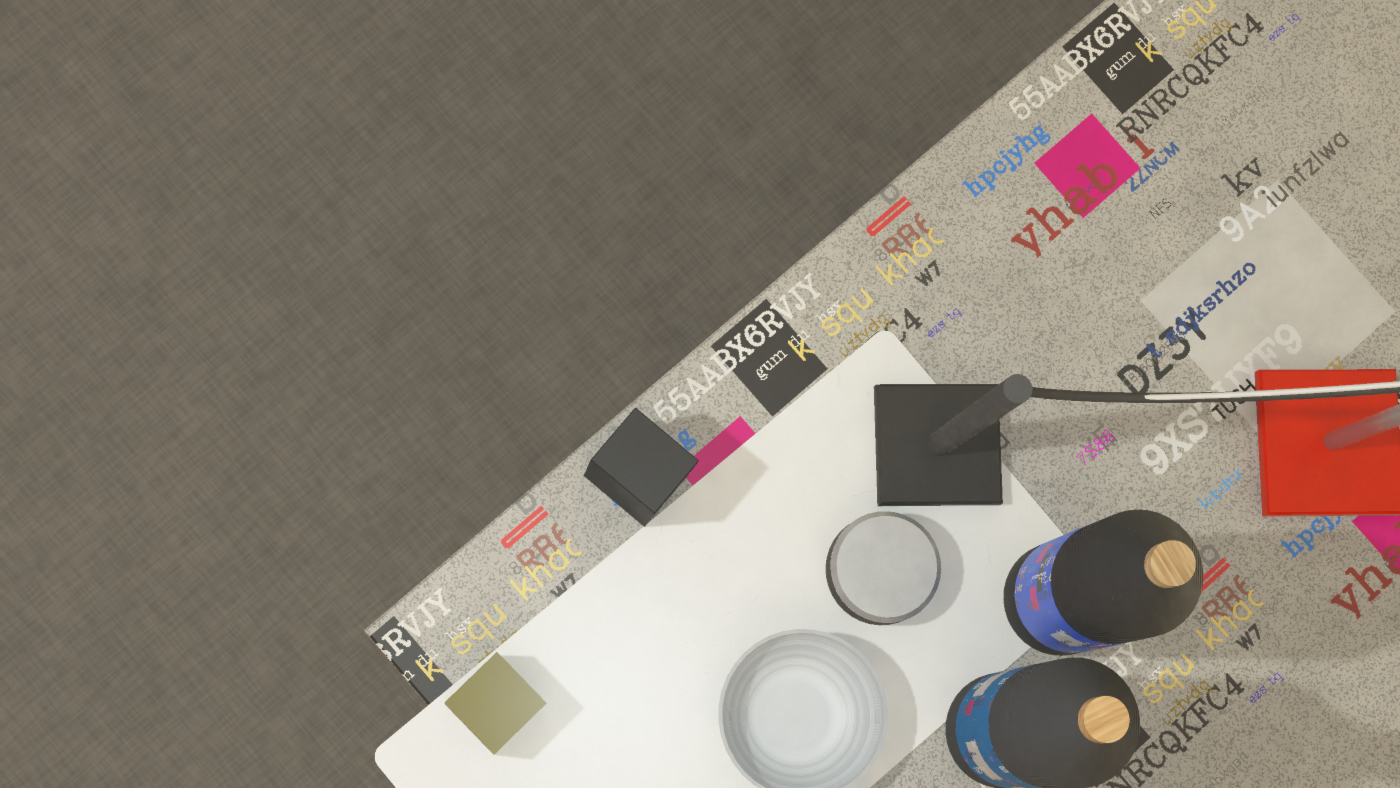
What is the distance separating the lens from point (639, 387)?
102.52 inches

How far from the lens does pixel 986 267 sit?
1.975 metres

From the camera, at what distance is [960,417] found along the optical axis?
71.10 inches

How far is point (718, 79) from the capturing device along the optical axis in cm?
266.4

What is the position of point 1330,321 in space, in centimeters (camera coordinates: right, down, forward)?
(50.3, -5.8, 199.6)

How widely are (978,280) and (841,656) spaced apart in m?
0.320

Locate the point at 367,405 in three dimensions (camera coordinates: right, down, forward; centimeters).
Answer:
(-34.2, 1.2, 257.3)

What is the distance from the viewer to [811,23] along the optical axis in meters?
2.684

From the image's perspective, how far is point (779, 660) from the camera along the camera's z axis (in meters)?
1.898

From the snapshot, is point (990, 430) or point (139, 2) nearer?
point (990, 430)

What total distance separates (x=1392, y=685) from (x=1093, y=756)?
418 mm

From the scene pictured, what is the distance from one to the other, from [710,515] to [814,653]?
132 millimetres

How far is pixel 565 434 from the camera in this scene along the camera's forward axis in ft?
8.493

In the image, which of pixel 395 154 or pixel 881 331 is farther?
pixel 395 154

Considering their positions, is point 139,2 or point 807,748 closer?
point 807,748

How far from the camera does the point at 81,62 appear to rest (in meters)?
2.599

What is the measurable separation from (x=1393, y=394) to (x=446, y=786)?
80.0cm
